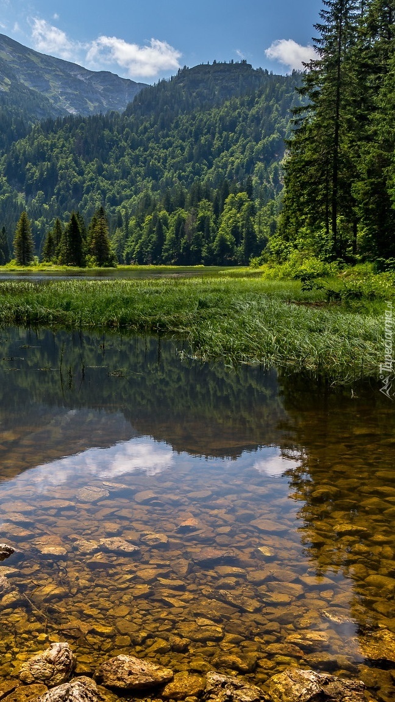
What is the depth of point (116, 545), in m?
4.867
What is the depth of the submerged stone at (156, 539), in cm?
502.3
